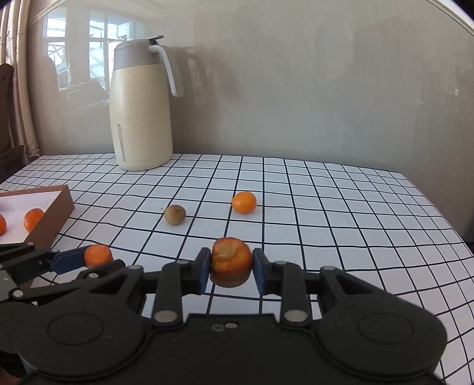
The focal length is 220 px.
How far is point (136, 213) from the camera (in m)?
0.308
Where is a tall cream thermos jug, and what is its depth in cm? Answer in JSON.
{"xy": [140, 119], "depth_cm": 37.7}
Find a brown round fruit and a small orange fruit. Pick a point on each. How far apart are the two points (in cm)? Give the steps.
Brown round fruit: at (175, 213), depth ≈ 27.7 cm
Small orange fruit: at (244, 202), depth ≈ 29.7 cm
Gap across the image ≈ 9.0 cm
Depth gap = 29.7 − 27.7 = 2.0 cm
Distance = √(gap across the image² + depth gap²) = √(9.0² + 2.0²) = 9.2 cm
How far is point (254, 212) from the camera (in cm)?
31.4
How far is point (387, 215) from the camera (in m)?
0.305
